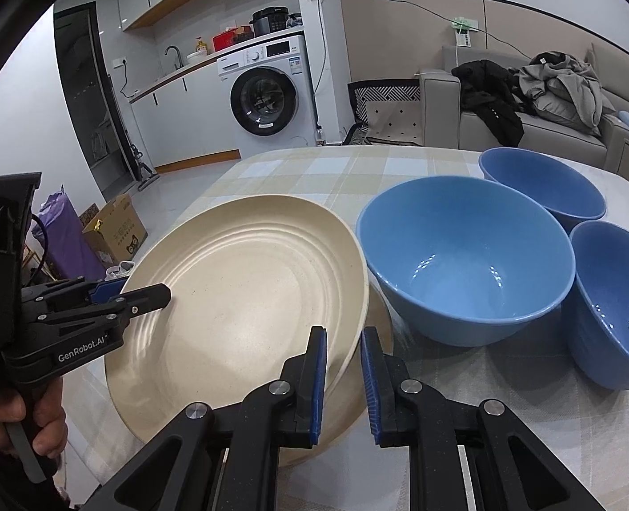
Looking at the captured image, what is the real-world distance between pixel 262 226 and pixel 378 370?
0.485 feet

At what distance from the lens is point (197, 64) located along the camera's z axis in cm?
164.2

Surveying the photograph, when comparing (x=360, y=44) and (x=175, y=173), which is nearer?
(x=360, y=44)

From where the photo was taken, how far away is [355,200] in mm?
421

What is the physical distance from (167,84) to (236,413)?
271.2 centimetres

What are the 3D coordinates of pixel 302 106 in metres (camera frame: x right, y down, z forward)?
(-0.099, -1.025, 1.681)

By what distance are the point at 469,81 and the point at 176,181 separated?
242.6 centimetres

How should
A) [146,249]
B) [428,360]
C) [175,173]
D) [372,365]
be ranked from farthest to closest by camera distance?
[175,173] > [146,249] > [428,360] > [372,365]

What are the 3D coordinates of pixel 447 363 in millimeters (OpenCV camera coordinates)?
(113, 93, 201)

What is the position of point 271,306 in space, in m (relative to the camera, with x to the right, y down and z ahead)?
(-0.027, 0.032, 0.171)

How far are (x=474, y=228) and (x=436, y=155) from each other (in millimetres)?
333

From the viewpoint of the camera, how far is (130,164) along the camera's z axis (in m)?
2.35

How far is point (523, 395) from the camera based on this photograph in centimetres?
15.6

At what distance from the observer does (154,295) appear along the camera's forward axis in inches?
6.92

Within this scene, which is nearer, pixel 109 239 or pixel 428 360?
pixel 428 360

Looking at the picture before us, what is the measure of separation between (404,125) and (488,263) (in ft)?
7.36

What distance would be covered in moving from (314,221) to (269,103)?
6.594 ft

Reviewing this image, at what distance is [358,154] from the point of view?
563mm

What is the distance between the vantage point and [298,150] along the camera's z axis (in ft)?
2.12

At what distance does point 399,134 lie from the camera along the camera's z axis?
201.4cm

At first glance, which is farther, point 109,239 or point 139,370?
point 109,239

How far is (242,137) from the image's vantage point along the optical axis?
1966mm

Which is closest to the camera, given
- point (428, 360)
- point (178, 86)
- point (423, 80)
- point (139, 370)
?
point (139, 370)
